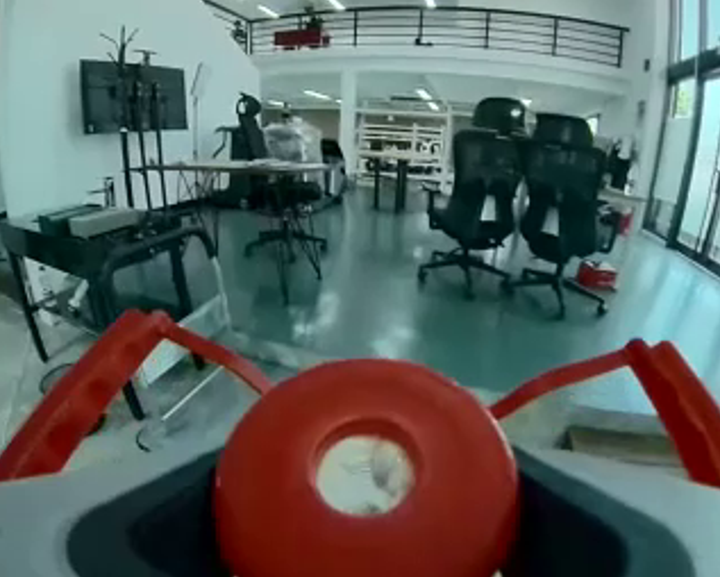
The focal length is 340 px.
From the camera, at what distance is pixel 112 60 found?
248.0 centimetres

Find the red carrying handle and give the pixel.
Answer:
(101, 369)

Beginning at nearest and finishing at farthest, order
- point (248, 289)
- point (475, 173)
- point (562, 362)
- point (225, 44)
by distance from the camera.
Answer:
point (562, 362) → point (475, 173) → point (248, 289) → point (225, 44)

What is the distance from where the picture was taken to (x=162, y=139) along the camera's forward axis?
3.27 metres

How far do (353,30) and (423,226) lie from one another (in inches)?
177.37

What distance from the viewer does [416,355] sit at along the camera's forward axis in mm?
1534

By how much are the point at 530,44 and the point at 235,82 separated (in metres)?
5.12

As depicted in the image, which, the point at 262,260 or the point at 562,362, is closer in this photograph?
the point at 562,362

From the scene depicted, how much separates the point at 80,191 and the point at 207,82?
6.811 ft

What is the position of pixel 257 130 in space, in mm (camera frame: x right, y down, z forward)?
(-790, -1199, 2425)

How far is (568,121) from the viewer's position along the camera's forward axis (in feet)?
4.63

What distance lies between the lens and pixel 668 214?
387.7cm

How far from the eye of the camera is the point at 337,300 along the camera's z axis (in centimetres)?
199.7

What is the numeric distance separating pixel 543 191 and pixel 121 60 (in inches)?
118.62

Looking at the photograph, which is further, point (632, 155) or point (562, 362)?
point (632, 155)

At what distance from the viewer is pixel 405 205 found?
4.84 meters

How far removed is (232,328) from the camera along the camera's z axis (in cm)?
166.4

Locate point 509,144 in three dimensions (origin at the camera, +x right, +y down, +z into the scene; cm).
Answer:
(83.8, -80.7, 172.9)
